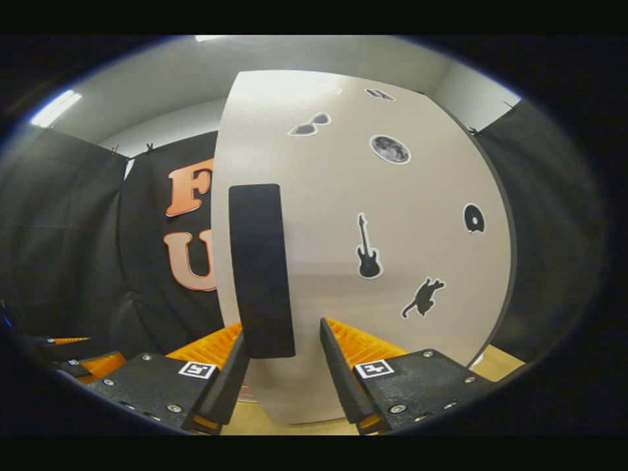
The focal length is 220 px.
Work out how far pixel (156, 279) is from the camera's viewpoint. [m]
0.759
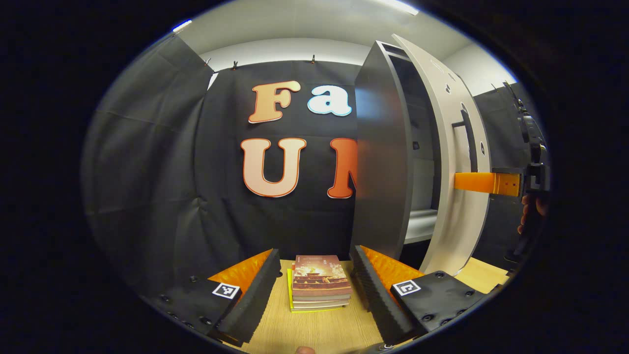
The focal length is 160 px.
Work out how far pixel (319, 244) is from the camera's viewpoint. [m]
0.727
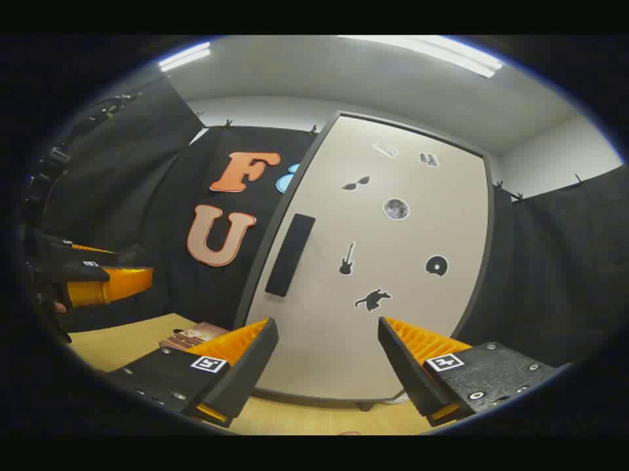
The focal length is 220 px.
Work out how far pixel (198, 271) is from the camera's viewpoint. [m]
0.872
